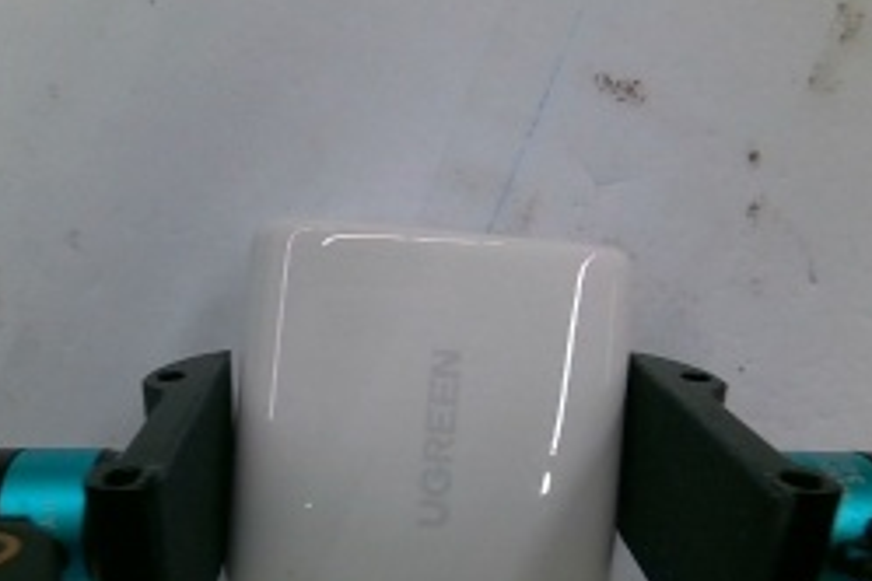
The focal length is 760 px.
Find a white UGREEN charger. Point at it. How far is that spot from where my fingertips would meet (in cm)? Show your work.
Where the fingertips would meet: at (426, 445), depth ≈ 11.2 cm
White UGREEN charger: at (436, 351), depth ≈ 7.6 cm
Forward = object depth - fingertip depth = 7.6 - 11.2 = -3.6 cm
Right of the fingertips ≈ -0.3 cm
Down from the fingertips ≈ -1.2 cm
Straight-line distance = √(forward² + right² + down²) = √((-3.6)² + (-0.3)² + (-1.2)²) = 3.8 cm
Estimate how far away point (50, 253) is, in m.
0.111
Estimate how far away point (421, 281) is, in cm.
7.6
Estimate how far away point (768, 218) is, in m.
0.117
